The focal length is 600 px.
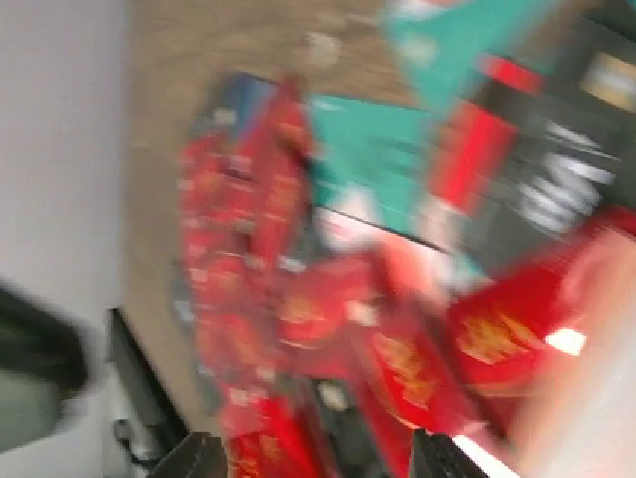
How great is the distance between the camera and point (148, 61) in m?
0.515

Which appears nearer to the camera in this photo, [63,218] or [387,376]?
[387,376]

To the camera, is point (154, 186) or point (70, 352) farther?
point (154, 186)

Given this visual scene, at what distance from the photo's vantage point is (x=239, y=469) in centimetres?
38.5

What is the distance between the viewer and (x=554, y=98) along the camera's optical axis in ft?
0.584

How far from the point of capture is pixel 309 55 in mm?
293

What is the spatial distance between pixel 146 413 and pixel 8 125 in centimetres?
32.4

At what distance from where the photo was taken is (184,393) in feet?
1.636

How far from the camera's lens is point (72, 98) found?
0.620m

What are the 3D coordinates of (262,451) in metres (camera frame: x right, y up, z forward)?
(-0.033, -0.126, 0.348)

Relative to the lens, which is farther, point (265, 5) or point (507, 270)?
point (265, 5)

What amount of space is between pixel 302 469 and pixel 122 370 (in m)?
0.426

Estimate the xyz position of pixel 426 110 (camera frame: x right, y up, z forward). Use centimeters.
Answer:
(4.1, 4.9, 22.6)

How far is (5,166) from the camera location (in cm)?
61.3

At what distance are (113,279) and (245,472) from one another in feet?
1.378

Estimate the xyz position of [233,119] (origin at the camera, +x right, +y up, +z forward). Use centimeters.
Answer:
(-5.2, 7.4, 36.8)

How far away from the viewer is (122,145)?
60.5cm

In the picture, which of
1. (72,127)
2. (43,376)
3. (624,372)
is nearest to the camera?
(43,376)

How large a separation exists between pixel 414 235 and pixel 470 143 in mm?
46

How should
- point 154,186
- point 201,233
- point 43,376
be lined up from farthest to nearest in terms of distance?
point 154,186 > point 201,233 > point 43,376

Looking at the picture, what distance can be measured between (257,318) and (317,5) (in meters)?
0.167

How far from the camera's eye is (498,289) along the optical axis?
0.200m

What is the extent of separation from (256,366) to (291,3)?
0.196 metres
